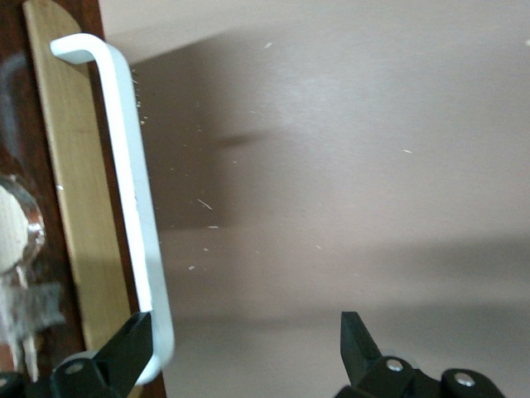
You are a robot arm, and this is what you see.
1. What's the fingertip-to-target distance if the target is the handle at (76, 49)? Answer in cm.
16.4 cm
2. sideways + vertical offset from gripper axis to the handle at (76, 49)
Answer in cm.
left 8.6 cm, then up 13.9 cm
